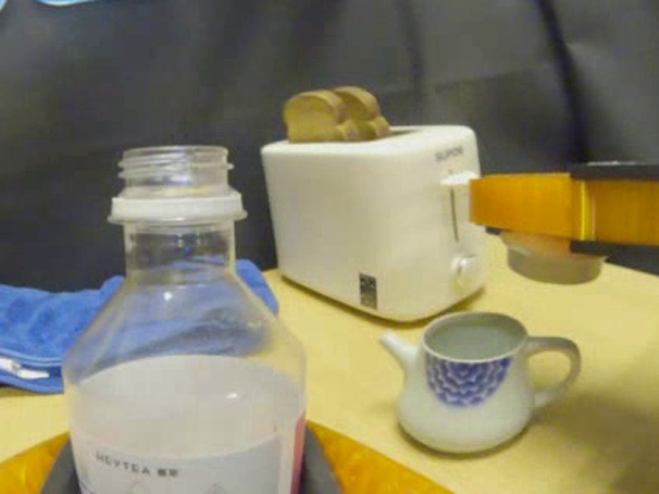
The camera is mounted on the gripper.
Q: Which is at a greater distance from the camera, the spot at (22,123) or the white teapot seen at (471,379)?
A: the spot at (22,123)
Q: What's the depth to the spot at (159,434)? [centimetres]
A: 9.6 centimetres
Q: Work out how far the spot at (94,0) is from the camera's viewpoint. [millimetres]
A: 405 millimetres
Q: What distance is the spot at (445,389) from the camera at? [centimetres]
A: 25.5 centimetres
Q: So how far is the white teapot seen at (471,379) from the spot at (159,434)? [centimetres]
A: 19.3 centimetres
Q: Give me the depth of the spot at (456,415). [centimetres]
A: 25.5 centimetres
